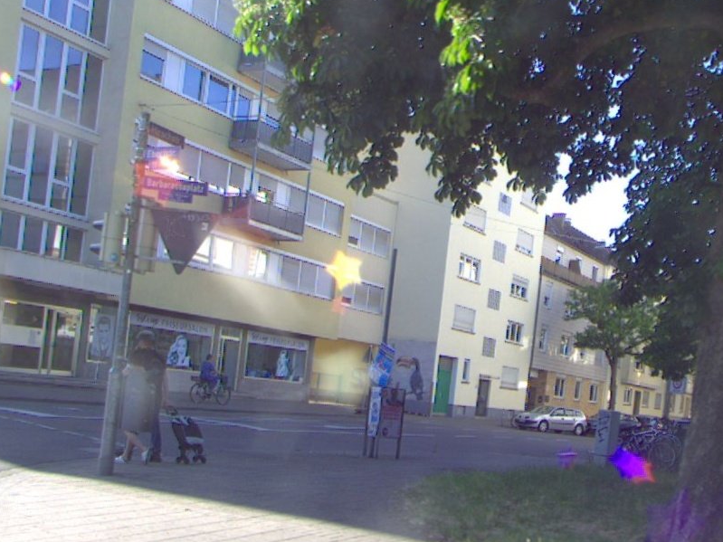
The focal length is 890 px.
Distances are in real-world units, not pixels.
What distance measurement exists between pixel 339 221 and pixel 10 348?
55.2 ft

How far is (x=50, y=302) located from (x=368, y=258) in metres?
19.6

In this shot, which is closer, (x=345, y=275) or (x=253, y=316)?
(x=253, y=316)

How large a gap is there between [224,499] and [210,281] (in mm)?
28570

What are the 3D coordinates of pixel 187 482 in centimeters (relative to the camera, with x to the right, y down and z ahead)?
(-195, 231, 1011)

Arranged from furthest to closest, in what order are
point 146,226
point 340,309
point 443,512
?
point 340,309, point 146,226, point 443,512

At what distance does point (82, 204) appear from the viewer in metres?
33.9

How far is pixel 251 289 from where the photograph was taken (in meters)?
39.1

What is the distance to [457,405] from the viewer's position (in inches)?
1960

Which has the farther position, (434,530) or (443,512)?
(443,512)

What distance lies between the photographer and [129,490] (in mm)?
9293

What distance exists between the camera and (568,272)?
2447 inches

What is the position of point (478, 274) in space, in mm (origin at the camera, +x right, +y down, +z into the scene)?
(6765, 191, 51242)

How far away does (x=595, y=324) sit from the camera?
58.5m

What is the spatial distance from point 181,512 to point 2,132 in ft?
80.4

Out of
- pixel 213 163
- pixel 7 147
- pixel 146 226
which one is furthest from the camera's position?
pixel 213 163

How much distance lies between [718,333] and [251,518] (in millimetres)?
4611

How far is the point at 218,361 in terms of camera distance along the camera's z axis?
39.2 meters

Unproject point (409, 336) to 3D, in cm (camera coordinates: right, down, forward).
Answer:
(268, 344, 4859)

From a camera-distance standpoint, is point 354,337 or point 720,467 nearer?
point 720,467

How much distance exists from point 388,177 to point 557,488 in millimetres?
5083

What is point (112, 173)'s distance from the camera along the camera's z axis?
33.3 metres

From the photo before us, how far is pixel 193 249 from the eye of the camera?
1086cm
